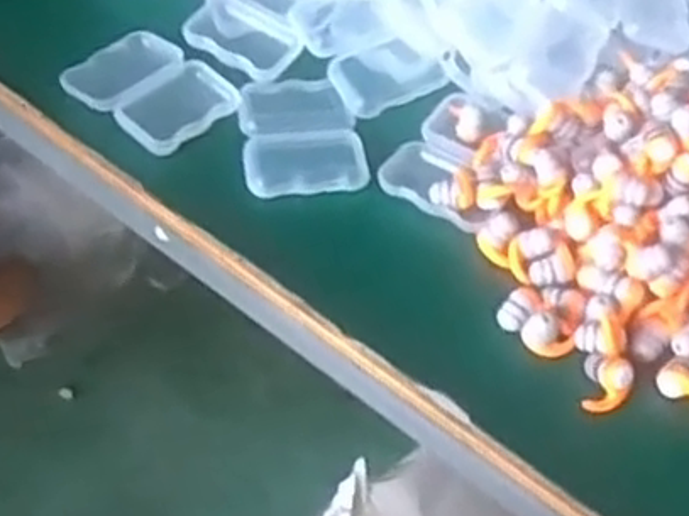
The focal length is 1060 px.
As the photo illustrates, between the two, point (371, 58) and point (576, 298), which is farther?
point (371, 58)

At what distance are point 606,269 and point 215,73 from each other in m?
0.217

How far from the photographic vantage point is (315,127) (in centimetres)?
51.2

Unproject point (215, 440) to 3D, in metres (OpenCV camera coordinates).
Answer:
(-0.151, 0.214, 1.248)

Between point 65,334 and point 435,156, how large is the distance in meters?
0.872

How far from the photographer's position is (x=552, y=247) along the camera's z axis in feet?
1.481

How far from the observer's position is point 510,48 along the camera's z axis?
0.506m

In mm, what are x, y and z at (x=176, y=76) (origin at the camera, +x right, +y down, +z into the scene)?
(-82, -89, 521)

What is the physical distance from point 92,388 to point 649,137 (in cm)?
92.7

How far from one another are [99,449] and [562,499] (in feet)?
2.972

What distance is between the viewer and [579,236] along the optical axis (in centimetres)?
45.1

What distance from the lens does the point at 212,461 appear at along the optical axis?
1.236 metres

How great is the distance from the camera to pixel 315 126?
513 millimetres

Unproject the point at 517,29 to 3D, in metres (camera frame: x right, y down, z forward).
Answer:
(0.084, -0.111, 0.510)

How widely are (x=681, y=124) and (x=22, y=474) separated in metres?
0.928

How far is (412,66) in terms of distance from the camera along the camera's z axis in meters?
0.531

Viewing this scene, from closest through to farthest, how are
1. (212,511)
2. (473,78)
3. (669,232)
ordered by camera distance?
(669,232) < (473,78) < (212,511)

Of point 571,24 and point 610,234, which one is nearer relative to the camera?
point 610,234

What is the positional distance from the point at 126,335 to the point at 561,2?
890 millimetres

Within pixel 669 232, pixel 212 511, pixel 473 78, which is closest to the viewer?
pixel 669 232

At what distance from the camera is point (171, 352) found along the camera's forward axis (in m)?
1.282

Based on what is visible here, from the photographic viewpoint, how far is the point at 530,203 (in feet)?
1.554
